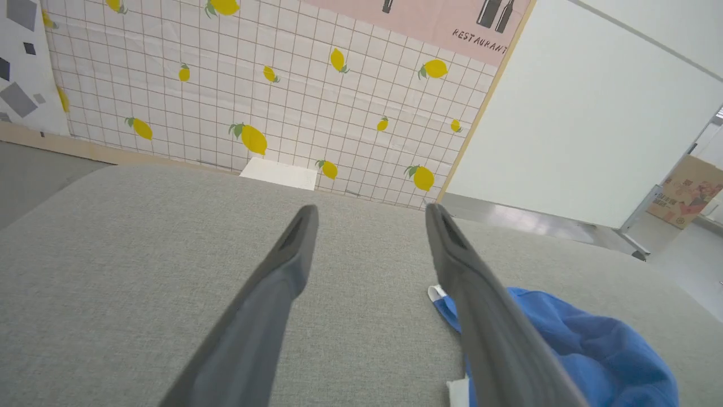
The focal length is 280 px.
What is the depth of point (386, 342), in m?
0.241
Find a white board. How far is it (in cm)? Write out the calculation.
Position in the image: (601, 109)
Opposite edges: (551, 213), (637, 37)
Apparent size = sqrt((637 - 551)^2 + (213 - 37)^2) = 196 px
Physical size ≈ 77.7 cm
Distance from the camera = focal length * physical size / apparent size = 280 * 77.7 / 196 = 111.0 cm
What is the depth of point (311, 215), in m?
0.101
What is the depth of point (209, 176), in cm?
39.9
